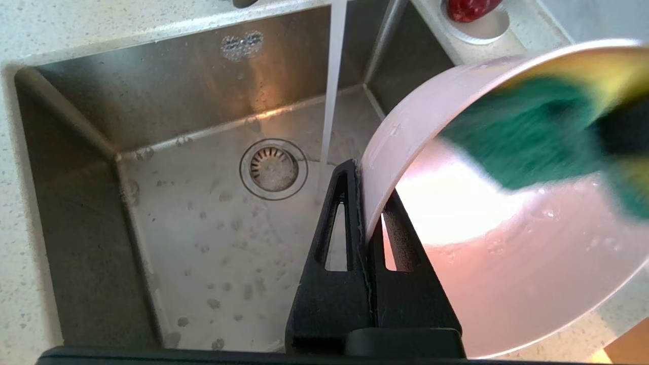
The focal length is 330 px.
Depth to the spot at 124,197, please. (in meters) roughly 0.523 m
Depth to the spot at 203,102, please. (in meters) roughly 0.508 m
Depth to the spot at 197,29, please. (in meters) roughly 0.392 m
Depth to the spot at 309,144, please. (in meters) roughly 0.602 m
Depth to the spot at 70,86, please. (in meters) roughly 0.389 m
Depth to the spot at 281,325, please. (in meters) roughly 0.480 m
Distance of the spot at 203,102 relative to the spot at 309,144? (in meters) roughly 0.193 m
